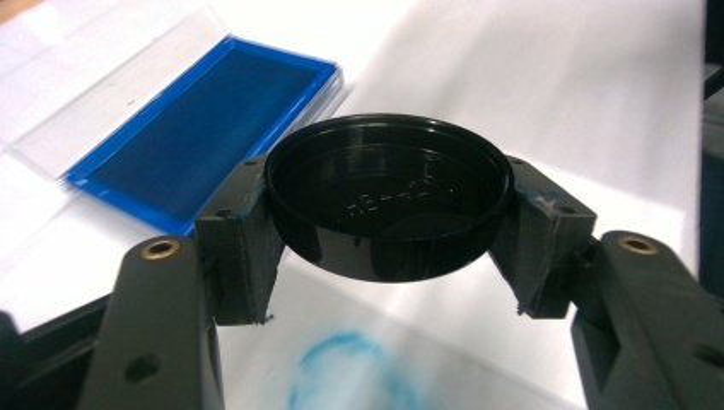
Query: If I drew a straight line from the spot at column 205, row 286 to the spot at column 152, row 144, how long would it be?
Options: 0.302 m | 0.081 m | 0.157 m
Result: 0.157 m
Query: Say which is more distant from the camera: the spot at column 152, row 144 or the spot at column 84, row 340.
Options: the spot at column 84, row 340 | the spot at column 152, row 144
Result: the spot at column 152, row 144
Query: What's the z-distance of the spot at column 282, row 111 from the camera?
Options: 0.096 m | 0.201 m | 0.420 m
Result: 0.201 m
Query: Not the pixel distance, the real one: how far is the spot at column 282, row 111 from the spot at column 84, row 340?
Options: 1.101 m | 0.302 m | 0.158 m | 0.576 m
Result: 0.158 m
